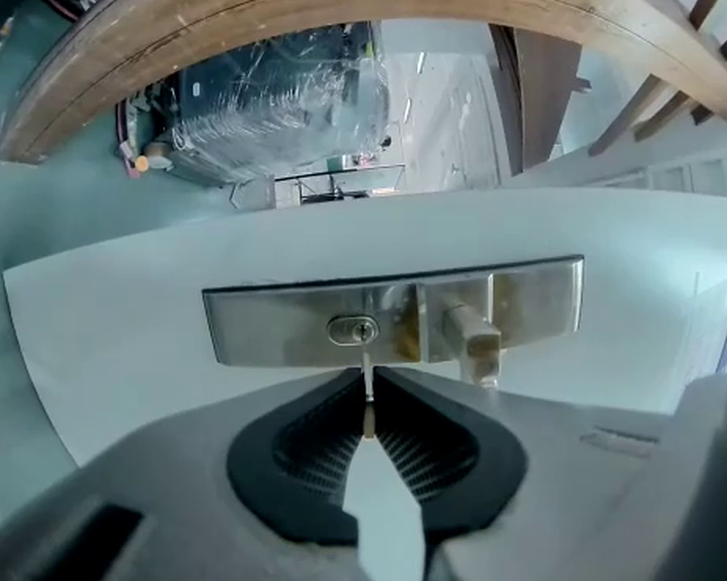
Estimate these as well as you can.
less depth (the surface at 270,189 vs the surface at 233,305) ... surface at 233,305
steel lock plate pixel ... 275,324
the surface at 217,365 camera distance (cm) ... 19
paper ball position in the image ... Paper ball not visible
